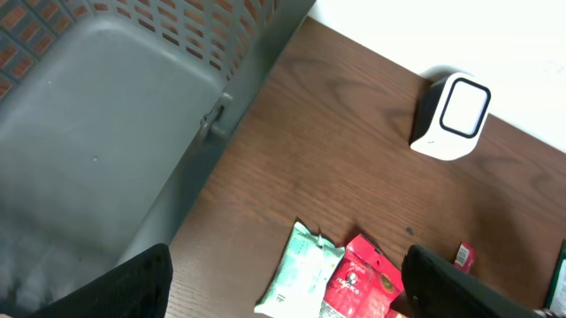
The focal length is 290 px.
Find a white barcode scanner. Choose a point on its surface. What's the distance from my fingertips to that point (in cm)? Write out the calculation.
Where the fingertips would meet: at (282, 260), depth ≈ 9.5 cm
White barcode scanner: at (453, 109), depth ≈ 44.4 cm
Forward = object depth - fingertip depth = 44.4 - 9.5 = 34.9 cm
Right of the fingertips ≈ 26.3 cm
Down from the fingertips ≈ -11.1 cm
Straight-line distance = √(forward² + right² + down²) = √(34.9² + 26.3² + (-11.1)²) = 45.1 cm
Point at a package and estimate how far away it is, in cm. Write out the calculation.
Pixel: (311, 259)
Edges: (278, 268), (325, 290)
Size in the image = √((325 - 278)² + (290 - 268)²) = 52 px
Actual size ≈ 7.1 cm
Depth = focal length · actual size / size in the image = 290 · 7.1 / 52 = 39.6 cm
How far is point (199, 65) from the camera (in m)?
0.405
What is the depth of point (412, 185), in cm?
48.6
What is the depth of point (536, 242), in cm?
52.6
